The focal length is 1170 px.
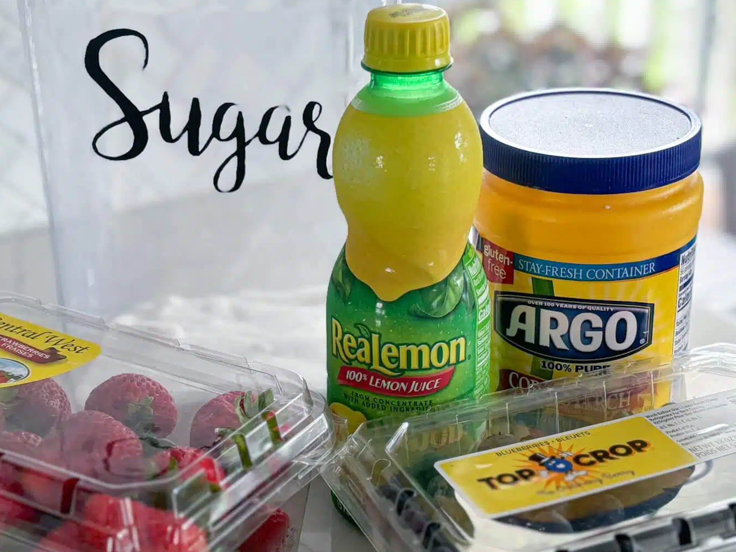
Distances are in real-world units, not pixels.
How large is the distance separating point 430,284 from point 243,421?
14cm

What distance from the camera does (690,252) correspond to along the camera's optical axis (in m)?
0.73

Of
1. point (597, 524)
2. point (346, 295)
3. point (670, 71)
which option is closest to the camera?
point (597, 524)

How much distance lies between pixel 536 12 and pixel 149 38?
2002 millimetres

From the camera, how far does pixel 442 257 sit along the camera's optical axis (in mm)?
684

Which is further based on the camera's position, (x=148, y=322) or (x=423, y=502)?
(x=148, y=322)

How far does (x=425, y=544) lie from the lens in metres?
0.59

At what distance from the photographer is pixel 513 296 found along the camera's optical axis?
0.73 meters

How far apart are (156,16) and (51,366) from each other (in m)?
0.26

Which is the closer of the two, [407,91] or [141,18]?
[407,91]

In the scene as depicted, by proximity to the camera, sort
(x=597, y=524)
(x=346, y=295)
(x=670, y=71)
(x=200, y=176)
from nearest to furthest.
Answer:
(x=597, y=524) < (x=346, y=295) < (x=200, y=176) < (x=670, y=71)

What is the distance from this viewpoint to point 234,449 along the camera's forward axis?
2.06ft

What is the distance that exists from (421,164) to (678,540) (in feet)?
0.79

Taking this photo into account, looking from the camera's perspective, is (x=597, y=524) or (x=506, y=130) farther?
(x=506, y=130)

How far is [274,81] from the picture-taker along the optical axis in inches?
32.7

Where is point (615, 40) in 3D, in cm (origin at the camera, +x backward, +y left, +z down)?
(-269, -56, -53)

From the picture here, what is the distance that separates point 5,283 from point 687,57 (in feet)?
6.54

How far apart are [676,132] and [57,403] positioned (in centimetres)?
41

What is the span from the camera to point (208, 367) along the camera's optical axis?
0.74 m

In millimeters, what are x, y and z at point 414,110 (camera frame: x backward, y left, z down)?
(-654, -26, -92)

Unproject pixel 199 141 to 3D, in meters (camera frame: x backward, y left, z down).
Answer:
(-0.83, 0.12, -0.09)

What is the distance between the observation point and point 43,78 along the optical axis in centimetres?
83

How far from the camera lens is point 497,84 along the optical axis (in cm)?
272
